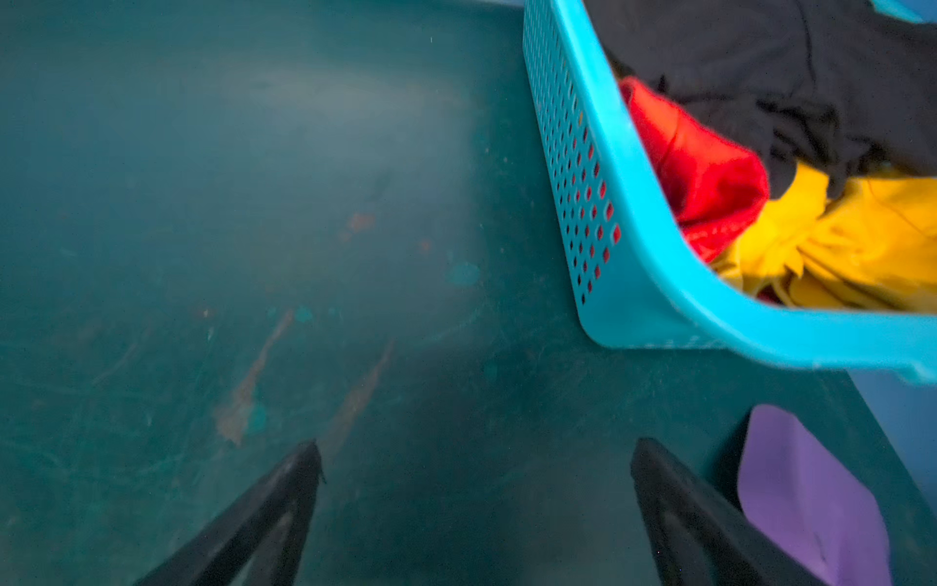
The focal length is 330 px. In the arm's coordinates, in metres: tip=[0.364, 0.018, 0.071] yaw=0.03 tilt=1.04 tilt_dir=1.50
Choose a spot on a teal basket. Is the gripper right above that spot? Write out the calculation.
Teal basket: pixel (633, 243)
Spot straight below the gripper: (443, 478)
Error right in the image: about 0.038 m
Error up in the image: about 0.046 m
Image right, in the arm's axes = (cos(yaw), sin(yaw)) = (cos(0.03), sin(0.03)) = (1.000, 0.030)
Image up, in the arm's axes = (-sin(yaw), cos(yaw)) = (-0.030, 1.000)
Move = error right * image right + error up * image up = 0.038 * (1.000, 0.030) + 0.046 * (-0.030, 1.000) = (0.037, 0.047) m
Target = tip + move = (0.364, 0.018) + (0.037, 0.047) = (0.401, 0.065) m
Length of the move = sqrt(0.037^2 + 0.047^2) = 0.060 m
Lined up (within 0.02 m)? 0.060 >= 0.02, so no
